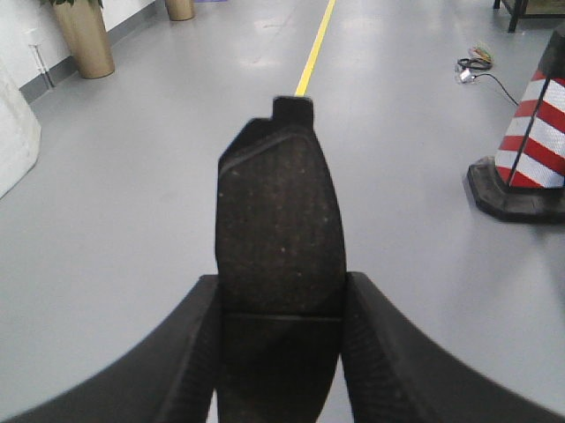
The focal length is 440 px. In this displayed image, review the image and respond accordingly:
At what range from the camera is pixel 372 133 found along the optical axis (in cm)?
219.0

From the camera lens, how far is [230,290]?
0.13 m

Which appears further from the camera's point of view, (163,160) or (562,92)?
(163,160)

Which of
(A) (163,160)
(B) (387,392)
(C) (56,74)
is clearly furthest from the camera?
(C) (56,74)

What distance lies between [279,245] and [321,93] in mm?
2560

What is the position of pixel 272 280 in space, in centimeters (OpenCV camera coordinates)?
(-0.3, 2.4, 12.6)

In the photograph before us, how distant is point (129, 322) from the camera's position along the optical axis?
4.490ft

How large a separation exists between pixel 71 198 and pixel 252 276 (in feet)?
6.64

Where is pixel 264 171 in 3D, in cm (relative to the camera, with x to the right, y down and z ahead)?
(-0.5, -0.8, 12.6)

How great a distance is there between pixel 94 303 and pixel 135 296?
0.13 metres

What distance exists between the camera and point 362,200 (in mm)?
1776

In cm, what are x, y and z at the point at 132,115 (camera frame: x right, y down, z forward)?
(-87.0, -48.7, 256.1)

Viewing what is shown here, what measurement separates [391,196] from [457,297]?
0.53m

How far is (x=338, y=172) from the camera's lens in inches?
76.25

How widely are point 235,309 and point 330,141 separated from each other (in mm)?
2070

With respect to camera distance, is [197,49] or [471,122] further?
[197,49]

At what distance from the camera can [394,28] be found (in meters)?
3.42

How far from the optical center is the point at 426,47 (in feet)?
10.04

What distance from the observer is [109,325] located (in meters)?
1.37

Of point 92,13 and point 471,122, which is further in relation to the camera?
point 92,13

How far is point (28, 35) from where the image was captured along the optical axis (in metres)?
2.73

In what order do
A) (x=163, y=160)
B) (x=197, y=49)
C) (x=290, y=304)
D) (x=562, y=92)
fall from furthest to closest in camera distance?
(x=197, y=49) > (x=163, y=160) > (x=562, y=92) > (x=290, y=304)

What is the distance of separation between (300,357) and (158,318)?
4.372 ft
